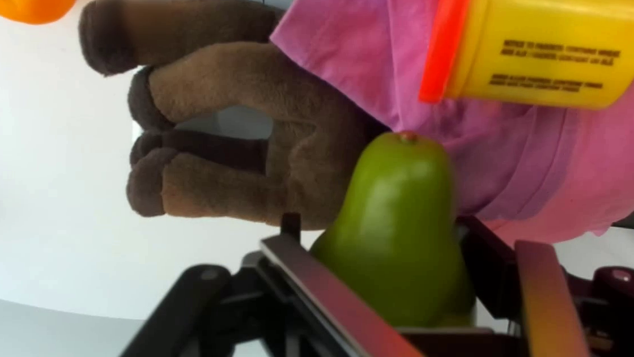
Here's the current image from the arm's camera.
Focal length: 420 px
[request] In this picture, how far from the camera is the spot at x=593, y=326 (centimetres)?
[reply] About 9.1 centimetres from the camera.
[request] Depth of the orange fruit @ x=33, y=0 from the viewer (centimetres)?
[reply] It's roughly 28.8 centimetres from the lens.
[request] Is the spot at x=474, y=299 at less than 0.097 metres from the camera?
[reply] nope
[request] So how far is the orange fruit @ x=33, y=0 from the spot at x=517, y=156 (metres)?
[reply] 0.327 metres or so.
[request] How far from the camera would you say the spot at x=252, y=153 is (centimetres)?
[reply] 22.1 centimetres from the camera.
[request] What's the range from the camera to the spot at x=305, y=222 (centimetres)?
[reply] Around 20.3 centimetres.
